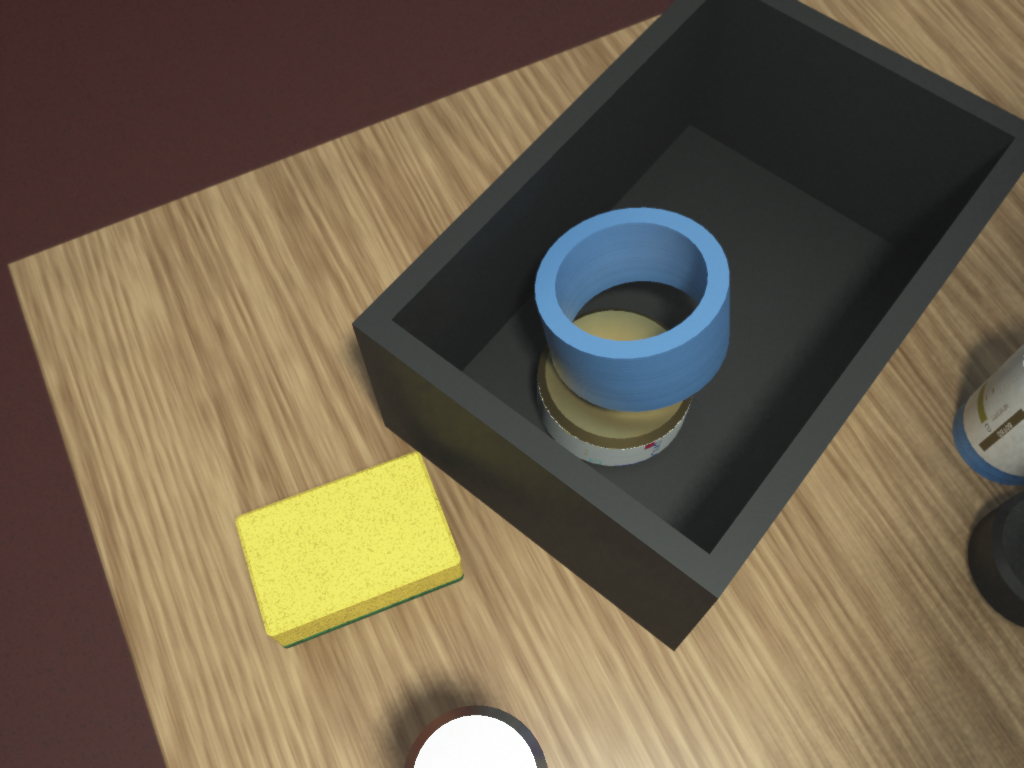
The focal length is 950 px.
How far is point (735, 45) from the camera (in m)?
0.555
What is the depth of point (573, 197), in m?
0.534
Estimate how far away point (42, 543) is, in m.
1.219
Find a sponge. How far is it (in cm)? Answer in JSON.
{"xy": [348, 550], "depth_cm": 47.4}
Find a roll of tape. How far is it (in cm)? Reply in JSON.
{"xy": [625, 259], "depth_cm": 51.9}
